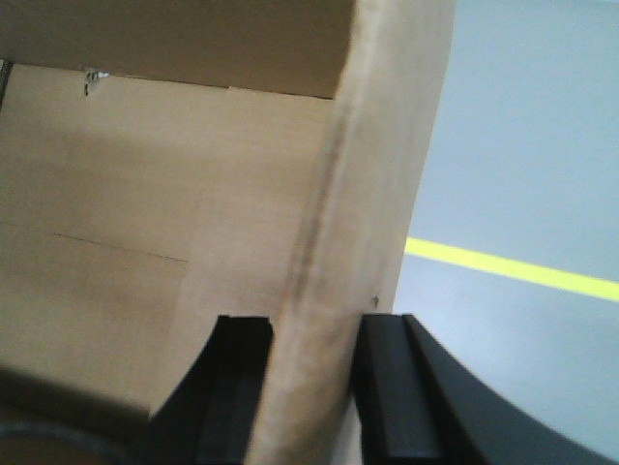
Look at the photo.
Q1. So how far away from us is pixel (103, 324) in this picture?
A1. 34.7 centimeters.

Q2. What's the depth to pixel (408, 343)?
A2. 9.5 centimeters.

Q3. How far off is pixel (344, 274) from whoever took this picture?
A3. 8.1 centimeters.

